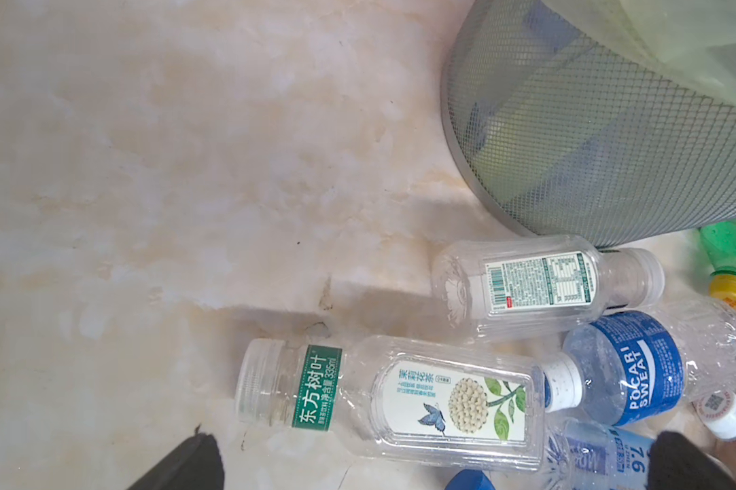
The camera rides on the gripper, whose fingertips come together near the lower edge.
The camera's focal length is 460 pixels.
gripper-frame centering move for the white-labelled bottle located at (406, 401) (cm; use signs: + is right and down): (-1.0, 9.9)
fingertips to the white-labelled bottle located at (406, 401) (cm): 14.3
